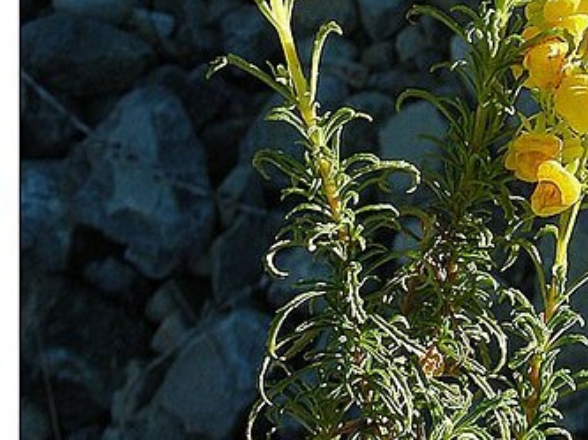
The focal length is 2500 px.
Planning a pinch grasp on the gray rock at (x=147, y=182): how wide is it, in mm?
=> about 65 mm
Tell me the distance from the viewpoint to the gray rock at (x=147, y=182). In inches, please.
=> about 48.5 in
